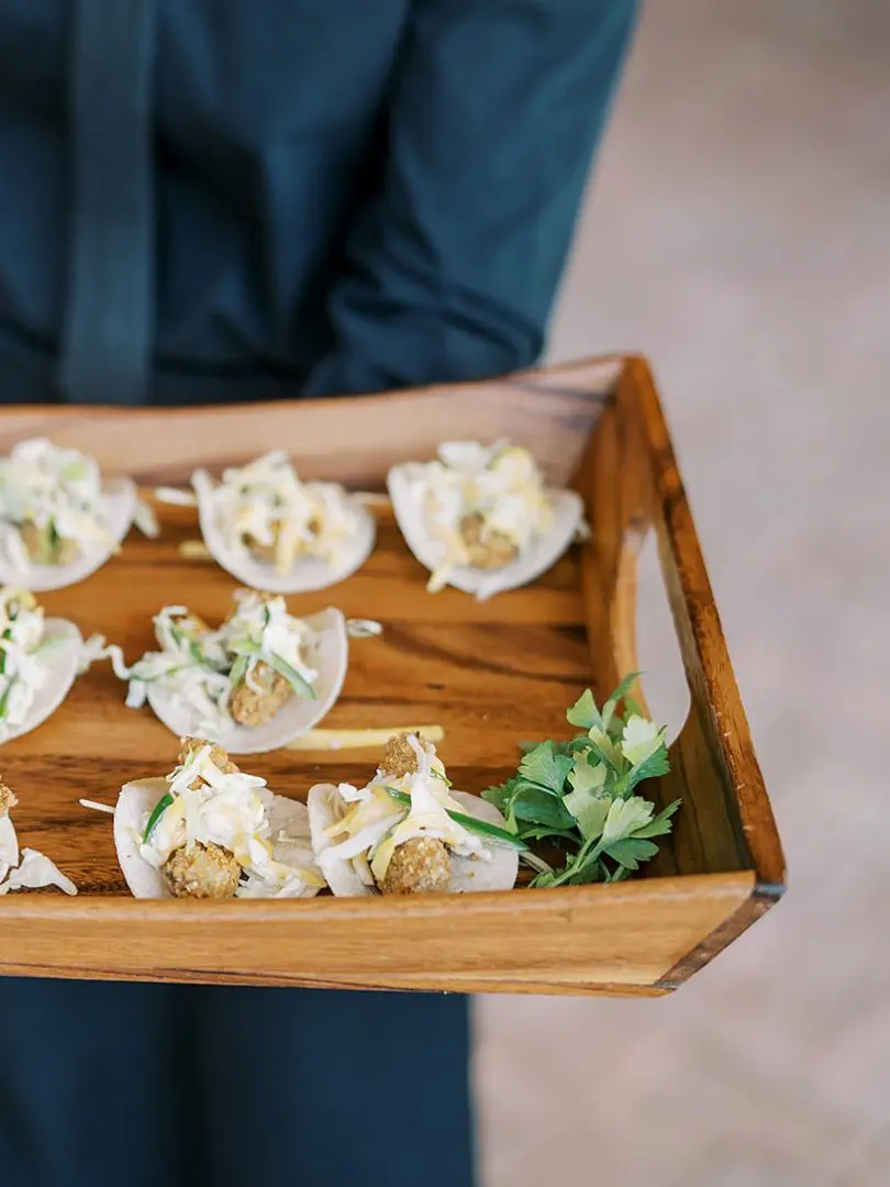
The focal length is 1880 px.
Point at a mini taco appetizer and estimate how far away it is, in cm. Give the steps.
Pixel: (240, 673)
Opposite edges: (121, 678), (346, 664)
Span in the image = √((346 − 121)² + (678 − 664)²) = 225 px
True span ≈ 8.7 cm
Depth = focal length × true span / span in the image = 1880 × 8.7 / 225 = 72.7 cm
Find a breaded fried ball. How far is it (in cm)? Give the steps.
Pixel: (202, 873)
Opposite edges: (162, 871), (240, 874)
Span in the image = √((240 − 162)² + (874 − 871)²) = 78 px
True span ≈ 2.7 cm
Depth = focal length × true span / span in the image = 1880 × 2.7 / 78 = 65.1 cm
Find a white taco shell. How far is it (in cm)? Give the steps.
Pixel: (460, 866)
Opposite edges: (313, 839), (518, 862)
Span in the image = √((518 − 313)² + (862 − 839)²) = 206 px
True span ≈ 7.1 cm
Depth = focal length × true span / span in the image = 1880 × 7.1 / 206 = 64.8 cm
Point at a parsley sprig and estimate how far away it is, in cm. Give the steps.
Pixel: (590, 792)
Opposite edges: (552, 886), (637, 674)
Span in the image = √((637 − 552)² + (886 − 674)²) = 228 px
True span ≈ 8.0 cm
Depth = focal length × true span / span in the image = 1880 × 8.0 / 228 = 66.0 cm
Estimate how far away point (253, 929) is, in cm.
60.1
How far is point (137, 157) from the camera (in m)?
0.840
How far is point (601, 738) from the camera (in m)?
0.669
